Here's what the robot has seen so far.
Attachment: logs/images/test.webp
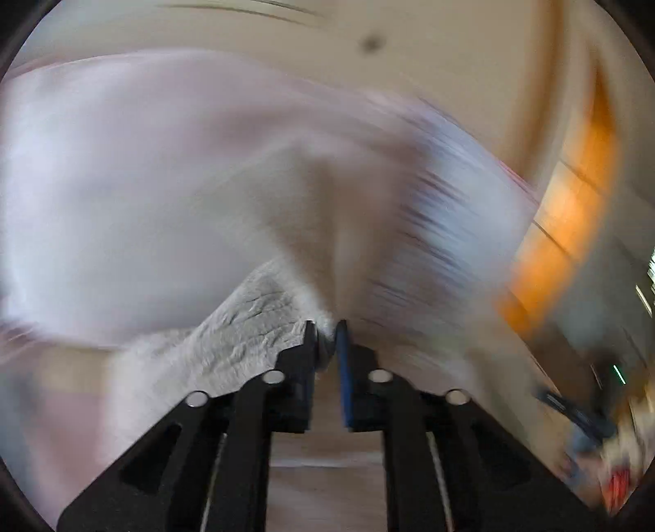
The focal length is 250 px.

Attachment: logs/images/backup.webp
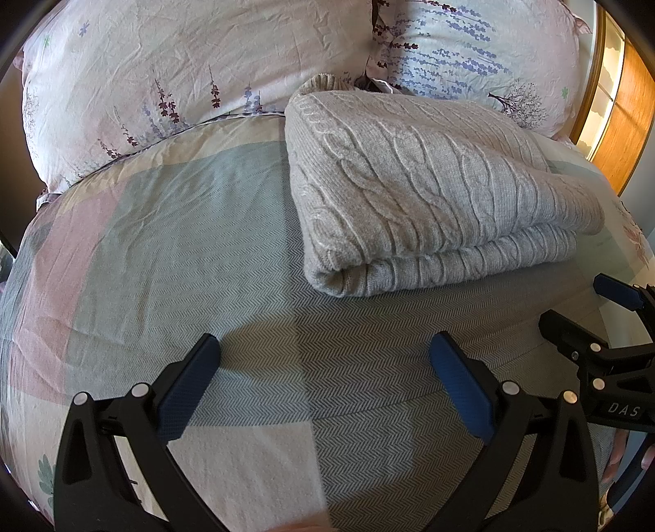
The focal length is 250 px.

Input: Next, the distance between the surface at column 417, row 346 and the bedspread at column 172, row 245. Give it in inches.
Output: ~9.0 in.
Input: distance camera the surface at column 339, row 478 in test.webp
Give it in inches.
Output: ~7.7 in.
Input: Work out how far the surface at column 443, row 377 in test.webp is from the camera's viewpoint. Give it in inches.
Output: ~13.8 in.
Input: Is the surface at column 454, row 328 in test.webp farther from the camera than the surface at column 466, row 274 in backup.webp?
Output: Yes.
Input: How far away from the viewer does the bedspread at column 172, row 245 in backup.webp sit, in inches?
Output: ~8.2 in.
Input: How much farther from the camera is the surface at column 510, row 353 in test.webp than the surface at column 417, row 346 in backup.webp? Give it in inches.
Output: 11.1 in.
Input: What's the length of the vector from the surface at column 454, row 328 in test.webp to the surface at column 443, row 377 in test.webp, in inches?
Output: ~4.8 in.
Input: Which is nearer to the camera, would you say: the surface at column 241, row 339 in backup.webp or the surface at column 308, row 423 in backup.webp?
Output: The surface at column 308, row 423 in backup.webp.
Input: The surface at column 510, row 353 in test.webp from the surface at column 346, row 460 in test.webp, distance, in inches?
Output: ~18.2 in.
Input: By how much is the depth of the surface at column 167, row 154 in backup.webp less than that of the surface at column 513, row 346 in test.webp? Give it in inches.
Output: 6.0 in.
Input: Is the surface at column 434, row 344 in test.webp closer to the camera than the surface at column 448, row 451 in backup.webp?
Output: No.
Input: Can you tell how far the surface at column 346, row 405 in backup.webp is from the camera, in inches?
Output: ~5.3 in.
